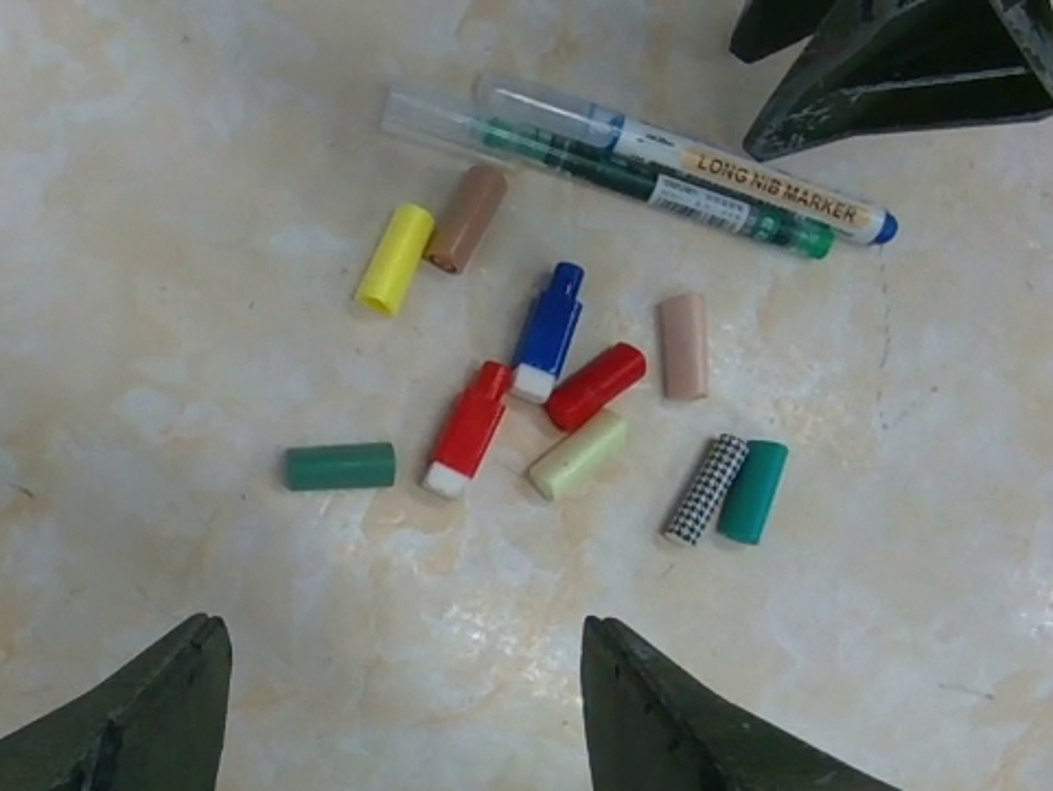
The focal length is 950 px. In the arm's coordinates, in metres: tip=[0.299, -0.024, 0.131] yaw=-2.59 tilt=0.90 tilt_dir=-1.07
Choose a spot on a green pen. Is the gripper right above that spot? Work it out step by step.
Green pen: at (430, 119)
Spot straight below the gripper: (374, 603)
Offset right in the image ≈ 0.015 m
Offset up in the image ≈ 0.143 m
Image right, in the arm's axes = (cos(yaw), sin(yaw)) = (cos(-2.59), sin(-2.59)) = (-0.852, -0.524)
Image up, in the arm's axes = (-sin(yaw), cos(yaw)) = (0.524, -0.852)
Move = offset right × image right + offset up × image up = 0.015 × (-0.852, -0.524) + 0.143 × (0.524, -0.852) = (0.062, -0.130) m
New position = tip + move = (0.299, -0.024) + (0.062, -0.130) = (0.361, -0.154) m
Distance to move = √(0.062² + (-0.130)²) = 0.144 m
Lined up (within 0.02 m)? 0.144 ≥ 0.02, so no
